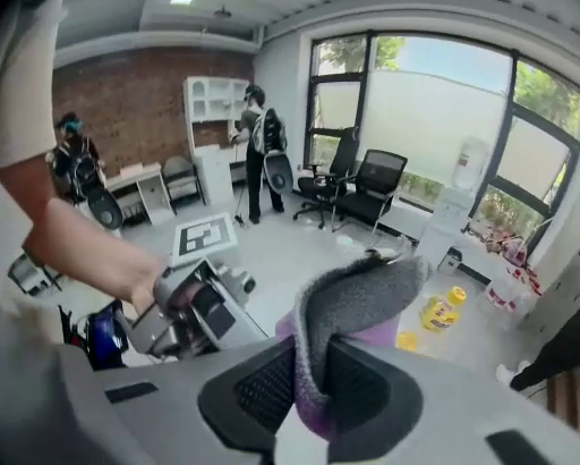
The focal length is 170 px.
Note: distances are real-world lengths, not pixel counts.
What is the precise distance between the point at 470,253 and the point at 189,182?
409.2 centimetres

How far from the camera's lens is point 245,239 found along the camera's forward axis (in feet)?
6.269

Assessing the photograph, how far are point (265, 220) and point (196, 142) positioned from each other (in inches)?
74.77

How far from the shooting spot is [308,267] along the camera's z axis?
1.555 metres

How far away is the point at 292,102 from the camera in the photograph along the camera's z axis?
2.365 metres

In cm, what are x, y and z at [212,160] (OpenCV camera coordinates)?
(-119.4, -110.2, 247.7)

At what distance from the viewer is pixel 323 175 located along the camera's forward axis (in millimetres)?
1768

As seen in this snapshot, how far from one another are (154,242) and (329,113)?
3011mm

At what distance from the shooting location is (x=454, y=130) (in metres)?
1.254

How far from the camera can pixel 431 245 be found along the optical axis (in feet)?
4.581

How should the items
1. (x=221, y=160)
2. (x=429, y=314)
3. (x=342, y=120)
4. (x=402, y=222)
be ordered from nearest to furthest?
(x=429, y=314)
(x=402, y=222)
(x=342, y=120)
(x=221, y=160)

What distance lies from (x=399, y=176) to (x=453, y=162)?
80.1 centimetres

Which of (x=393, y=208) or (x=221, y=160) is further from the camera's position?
(x=221, y=160)

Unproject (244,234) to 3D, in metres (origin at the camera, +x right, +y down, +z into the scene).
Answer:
(-0.539, 0.016, 2.000)

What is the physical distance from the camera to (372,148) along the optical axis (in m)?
2.099

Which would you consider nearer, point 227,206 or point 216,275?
point 216,275

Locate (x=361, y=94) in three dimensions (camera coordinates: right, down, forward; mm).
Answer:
(891, -1880, 1855)

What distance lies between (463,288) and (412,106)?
2.183 metres

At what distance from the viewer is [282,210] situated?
245.9cm

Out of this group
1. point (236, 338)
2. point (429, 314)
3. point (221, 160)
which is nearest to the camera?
point (236, 338)

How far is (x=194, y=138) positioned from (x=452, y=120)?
3613 mm

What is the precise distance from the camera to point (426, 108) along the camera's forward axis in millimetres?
1397

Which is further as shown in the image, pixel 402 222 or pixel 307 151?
pixel 307 151
